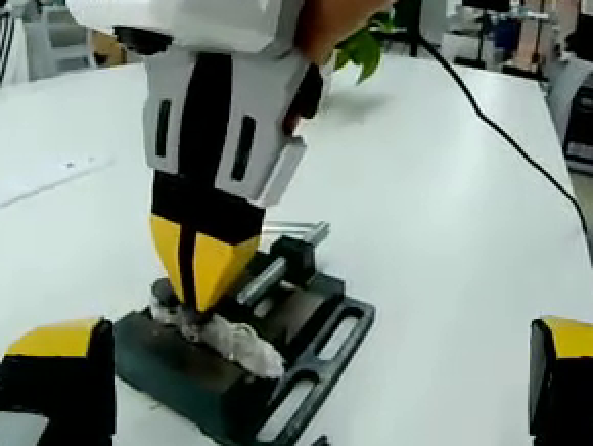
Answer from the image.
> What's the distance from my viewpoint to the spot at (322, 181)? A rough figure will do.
54 cm
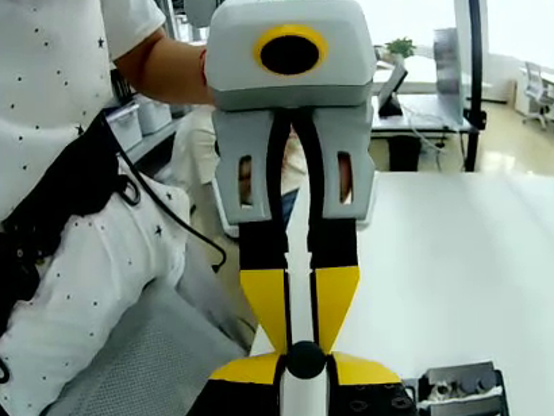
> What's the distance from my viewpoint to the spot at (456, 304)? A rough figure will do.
33 cm
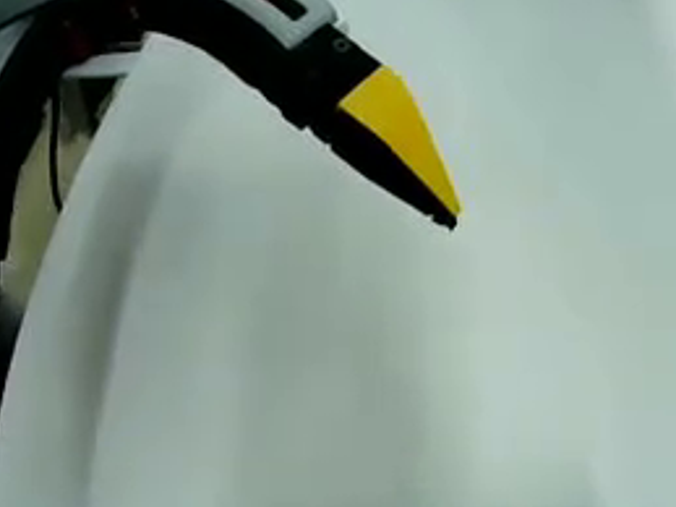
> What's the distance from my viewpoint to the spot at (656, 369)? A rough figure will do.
21 cm
